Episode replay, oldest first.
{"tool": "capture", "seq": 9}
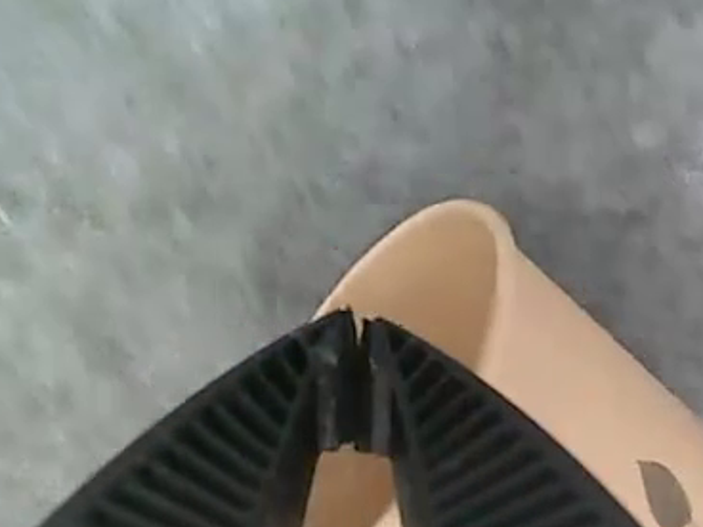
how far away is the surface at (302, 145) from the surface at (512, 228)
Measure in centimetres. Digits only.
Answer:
4.7
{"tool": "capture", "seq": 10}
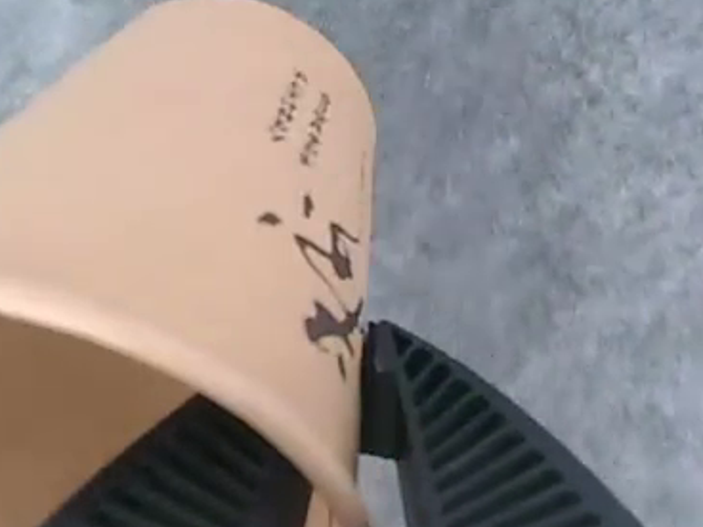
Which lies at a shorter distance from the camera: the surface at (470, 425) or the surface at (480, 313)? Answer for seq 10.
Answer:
surface at (470, 425)
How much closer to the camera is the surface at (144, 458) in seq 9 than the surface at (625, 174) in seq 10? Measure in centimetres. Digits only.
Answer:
10.9
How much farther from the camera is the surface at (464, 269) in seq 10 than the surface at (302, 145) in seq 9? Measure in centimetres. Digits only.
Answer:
3.8
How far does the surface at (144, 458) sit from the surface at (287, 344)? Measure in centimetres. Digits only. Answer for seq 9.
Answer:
2.9
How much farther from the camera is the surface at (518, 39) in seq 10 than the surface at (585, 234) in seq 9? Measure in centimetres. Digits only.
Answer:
3.3
